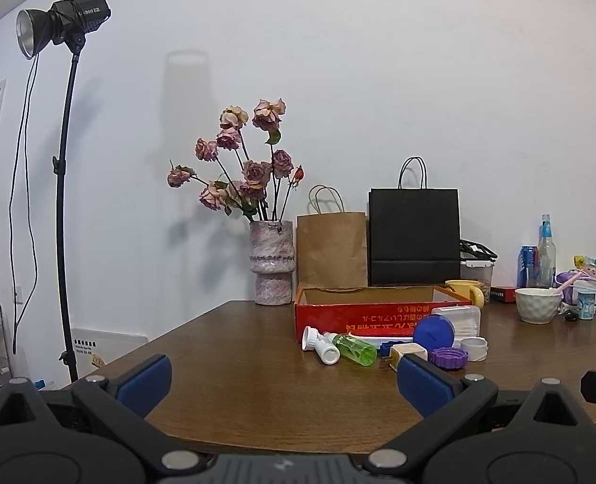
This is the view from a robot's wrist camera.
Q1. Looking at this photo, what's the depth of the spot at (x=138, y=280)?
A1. 118.1 cm

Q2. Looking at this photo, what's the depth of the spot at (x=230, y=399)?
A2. 38.1 cm

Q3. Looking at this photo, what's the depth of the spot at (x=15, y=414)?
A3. 6.2 cm

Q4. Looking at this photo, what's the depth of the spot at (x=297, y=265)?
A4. 105.9 cm

